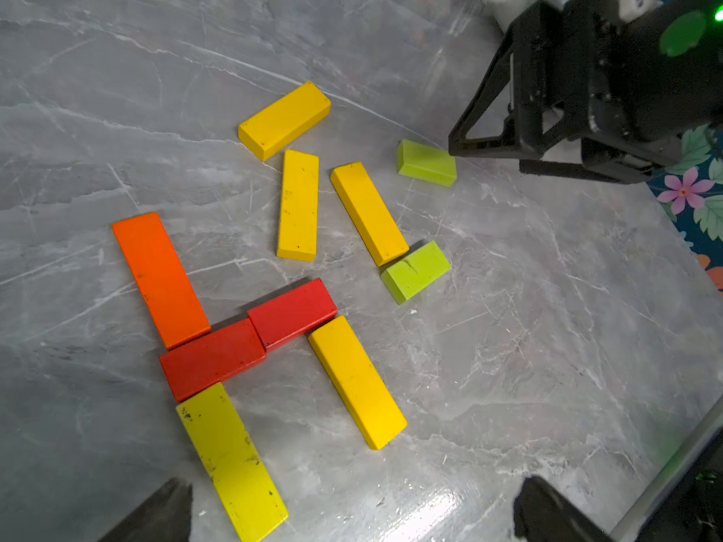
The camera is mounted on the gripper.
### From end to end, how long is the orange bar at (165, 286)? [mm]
90

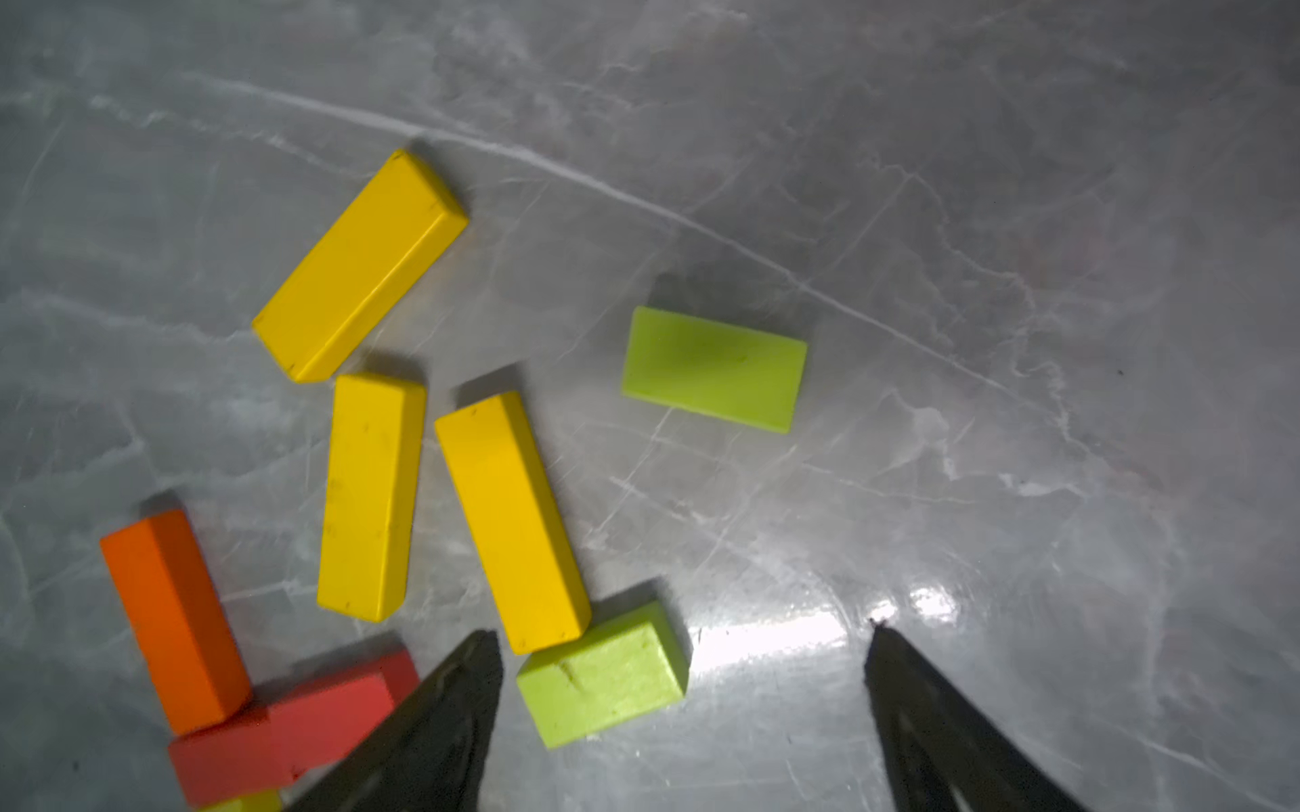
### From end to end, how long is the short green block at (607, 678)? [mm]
64

